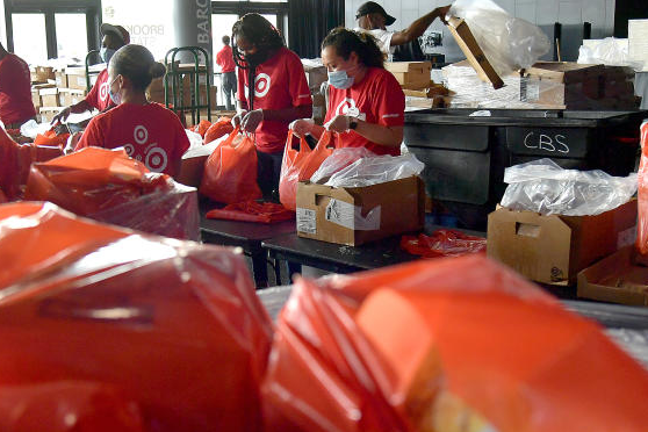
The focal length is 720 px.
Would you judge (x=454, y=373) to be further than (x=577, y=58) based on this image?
No

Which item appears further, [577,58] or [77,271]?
[577,58]

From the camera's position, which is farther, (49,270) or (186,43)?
(186,43)

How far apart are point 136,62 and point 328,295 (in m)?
2.53

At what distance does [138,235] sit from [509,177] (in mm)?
1852

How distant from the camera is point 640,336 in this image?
875mm

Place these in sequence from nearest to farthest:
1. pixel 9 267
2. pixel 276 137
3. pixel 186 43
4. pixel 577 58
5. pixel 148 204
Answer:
pixel 9 267 → pixel 148 204 → pixel 276 137 → pixel 577 58 → pixel 186 43

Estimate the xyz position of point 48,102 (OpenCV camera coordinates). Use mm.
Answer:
(-3572, -1464, 9256)

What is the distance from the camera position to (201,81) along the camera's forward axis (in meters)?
8.67

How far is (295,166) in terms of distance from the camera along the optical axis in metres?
3.13

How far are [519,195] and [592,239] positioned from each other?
279 millimetres

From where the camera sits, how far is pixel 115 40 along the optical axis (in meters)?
6.13

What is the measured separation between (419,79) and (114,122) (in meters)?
2.78

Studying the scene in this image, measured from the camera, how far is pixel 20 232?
0.72m

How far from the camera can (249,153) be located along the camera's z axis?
3324mm

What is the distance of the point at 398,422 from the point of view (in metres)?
0.50

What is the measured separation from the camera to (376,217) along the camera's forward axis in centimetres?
265

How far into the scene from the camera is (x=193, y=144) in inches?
159

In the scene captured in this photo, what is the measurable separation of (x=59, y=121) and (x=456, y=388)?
449cm

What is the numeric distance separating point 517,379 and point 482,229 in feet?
11.7

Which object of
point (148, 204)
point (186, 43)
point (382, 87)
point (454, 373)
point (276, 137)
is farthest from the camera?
point (186, 43)

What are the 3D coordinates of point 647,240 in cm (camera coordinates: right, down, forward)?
(93, 7, 208)

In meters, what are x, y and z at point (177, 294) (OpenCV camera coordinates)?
(-0.13, 0.07, 0.62)
